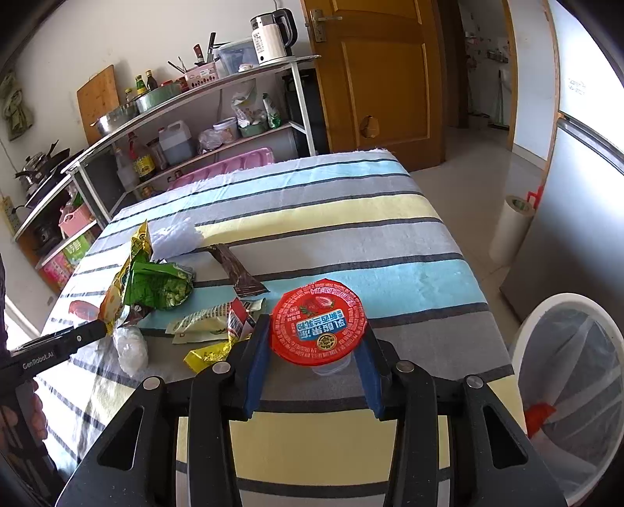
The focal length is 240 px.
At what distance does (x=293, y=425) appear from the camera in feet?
0.364

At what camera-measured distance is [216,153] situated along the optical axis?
1.092 meters

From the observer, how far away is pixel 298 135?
1157 mm

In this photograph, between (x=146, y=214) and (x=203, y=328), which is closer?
(x=203, y=328)

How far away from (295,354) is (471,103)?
3.223 m

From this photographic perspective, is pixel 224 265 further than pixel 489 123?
No

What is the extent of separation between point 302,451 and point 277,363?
0.058 metres

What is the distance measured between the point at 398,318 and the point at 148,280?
20.2 cm

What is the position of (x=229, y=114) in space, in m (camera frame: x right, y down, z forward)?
(-0.442, -0.814, 1.089)

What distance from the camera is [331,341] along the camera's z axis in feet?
0.327

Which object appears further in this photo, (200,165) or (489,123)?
(489,123)

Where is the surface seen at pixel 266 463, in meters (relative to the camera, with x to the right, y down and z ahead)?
(-0.024, 0.110, 0.095)

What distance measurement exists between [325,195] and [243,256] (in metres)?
0.119

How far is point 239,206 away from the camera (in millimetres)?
294

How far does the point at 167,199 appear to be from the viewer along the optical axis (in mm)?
380

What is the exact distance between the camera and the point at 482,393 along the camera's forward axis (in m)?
0.056

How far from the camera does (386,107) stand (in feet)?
3.306
